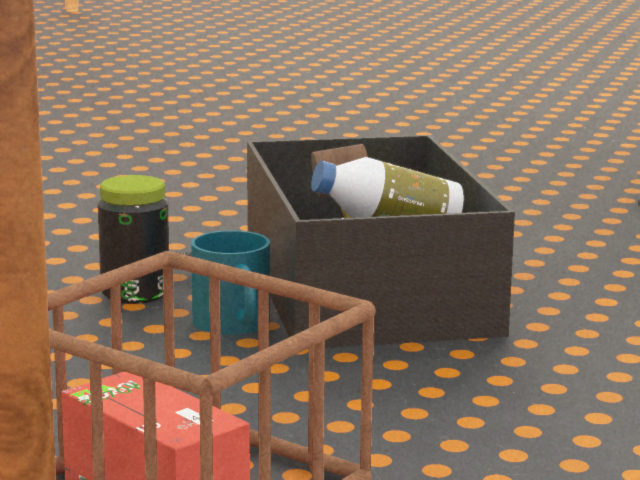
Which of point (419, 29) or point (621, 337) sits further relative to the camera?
point (419, 29)

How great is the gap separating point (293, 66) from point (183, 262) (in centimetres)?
151.3

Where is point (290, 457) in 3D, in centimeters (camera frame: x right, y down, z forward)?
(-2.2, 16.4, 115.2)

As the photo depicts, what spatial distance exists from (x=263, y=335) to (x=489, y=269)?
319mm

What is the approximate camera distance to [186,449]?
1008 mm

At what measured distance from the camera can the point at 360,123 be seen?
7.343 feet

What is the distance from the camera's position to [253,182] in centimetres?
158.9

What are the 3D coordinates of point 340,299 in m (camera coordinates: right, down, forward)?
(0.015, 0.042, 1.088)

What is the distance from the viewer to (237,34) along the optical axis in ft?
9.681

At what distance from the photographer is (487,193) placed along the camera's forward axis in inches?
56.83

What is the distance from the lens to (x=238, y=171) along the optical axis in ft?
6.465

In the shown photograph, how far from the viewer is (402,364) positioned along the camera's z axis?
1.346 m

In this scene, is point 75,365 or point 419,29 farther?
point 419,29

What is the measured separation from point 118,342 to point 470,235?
372 mm

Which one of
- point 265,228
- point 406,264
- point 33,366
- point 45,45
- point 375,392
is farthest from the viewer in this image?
point 45,45

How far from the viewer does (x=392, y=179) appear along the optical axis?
1.448 m

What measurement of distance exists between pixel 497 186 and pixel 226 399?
738mm
